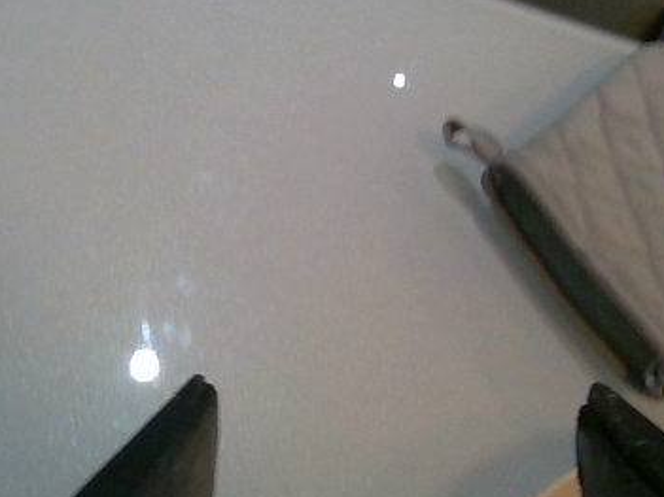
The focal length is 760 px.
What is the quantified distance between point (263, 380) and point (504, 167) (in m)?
0.165

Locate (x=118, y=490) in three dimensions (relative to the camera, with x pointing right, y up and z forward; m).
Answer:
(-0.022, -0.025, 0.076)

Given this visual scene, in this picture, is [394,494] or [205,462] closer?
[205,462]

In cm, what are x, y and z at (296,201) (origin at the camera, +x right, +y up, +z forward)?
(-1.8, 2.4, 37.9)

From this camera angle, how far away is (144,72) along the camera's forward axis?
41.4cm

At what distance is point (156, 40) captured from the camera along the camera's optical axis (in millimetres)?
433

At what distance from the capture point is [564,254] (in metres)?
0.358

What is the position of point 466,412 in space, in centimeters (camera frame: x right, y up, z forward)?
(5.8, -7.1, 32.6)

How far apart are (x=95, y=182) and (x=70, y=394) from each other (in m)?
0.112

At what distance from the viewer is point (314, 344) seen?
0.330m

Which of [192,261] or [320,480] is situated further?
[192,261]

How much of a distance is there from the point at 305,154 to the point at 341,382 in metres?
0.136

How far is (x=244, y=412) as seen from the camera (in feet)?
0.991

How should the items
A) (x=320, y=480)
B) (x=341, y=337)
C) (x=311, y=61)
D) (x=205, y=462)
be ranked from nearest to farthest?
1. (x=205, y=462)
2. (x=320, y=480)
3. (x=341, y=337)
4. (x=311, y=61)

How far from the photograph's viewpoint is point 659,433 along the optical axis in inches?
3.49

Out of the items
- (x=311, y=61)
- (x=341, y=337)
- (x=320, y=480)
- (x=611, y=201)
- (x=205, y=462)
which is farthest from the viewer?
(x=311, y=61)

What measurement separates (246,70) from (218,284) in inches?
6.01

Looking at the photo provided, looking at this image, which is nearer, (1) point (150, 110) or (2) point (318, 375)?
(2) point (318, 375)

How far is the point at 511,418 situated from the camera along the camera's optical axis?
1.081 feet

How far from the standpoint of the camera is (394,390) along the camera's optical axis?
325 millimetres

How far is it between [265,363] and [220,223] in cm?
7.7

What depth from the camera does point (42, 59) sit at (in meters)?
0.403

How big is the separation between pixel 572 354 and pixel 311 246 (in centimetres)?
13.4
